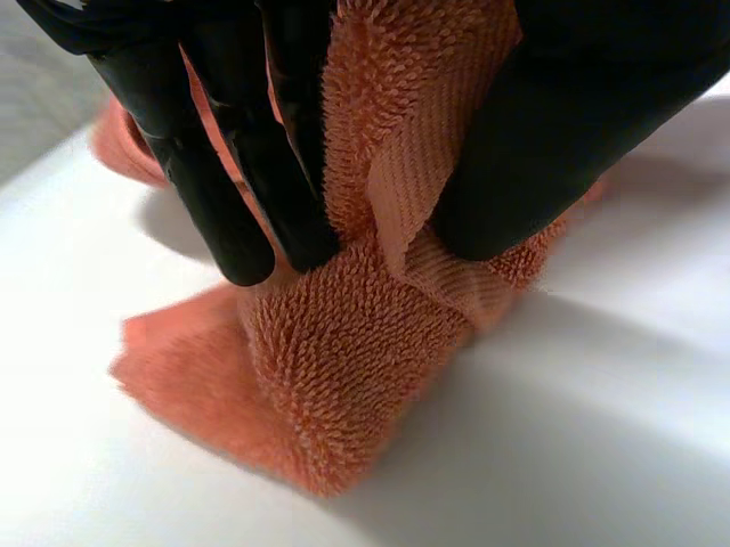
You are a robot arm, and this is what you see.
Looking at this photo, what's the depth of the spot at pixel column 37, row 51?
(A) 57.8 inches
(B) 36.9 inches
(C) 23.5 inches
C
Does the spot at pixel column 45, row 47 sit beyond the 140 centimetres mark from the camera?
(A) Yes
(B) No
B
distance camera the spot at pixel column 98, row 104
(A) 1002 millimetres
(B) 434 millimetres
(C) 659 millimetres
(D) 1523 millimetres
C
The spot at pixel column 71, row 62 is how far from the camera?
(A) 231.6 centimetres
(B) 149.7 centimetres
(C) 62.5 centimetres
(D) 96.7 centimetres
C
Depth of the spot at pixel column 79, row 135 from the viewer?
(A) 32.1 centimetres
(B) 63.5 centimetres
B
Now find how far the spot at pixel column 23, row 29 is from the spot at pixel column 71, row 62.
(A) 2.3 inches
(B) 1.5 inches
A
